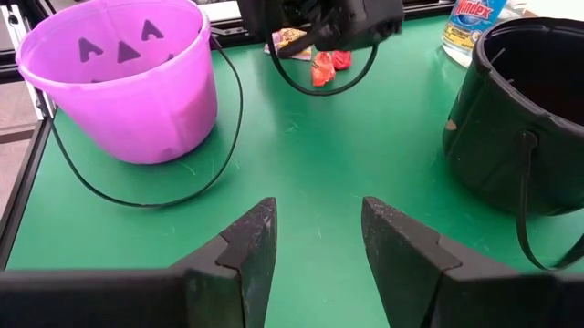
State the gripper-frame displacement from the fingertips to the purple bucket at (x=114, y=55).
0.232 m left, 0.052 m up, 0.293 m forward
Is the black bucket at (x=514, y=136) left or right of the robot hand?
Right
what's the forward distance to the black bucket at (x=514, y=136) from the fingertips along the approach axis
~0.131 m
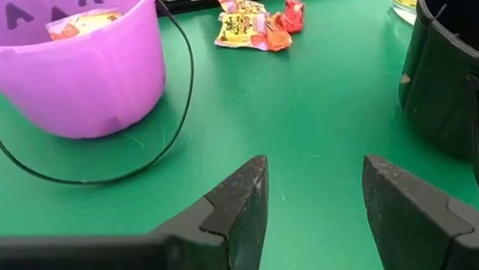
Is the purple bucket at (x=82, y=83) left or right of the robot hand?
Left
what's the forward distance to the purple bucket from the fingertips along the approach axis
~0.175 m
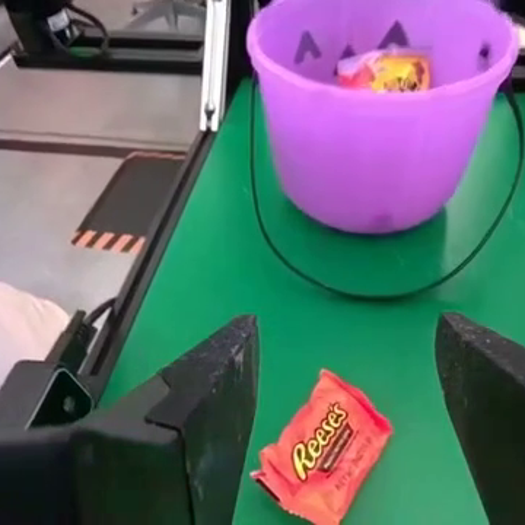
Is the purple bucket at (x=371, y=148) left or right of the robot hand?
Right
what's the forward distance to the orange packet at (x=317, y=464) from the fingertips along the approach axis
~0.091 m
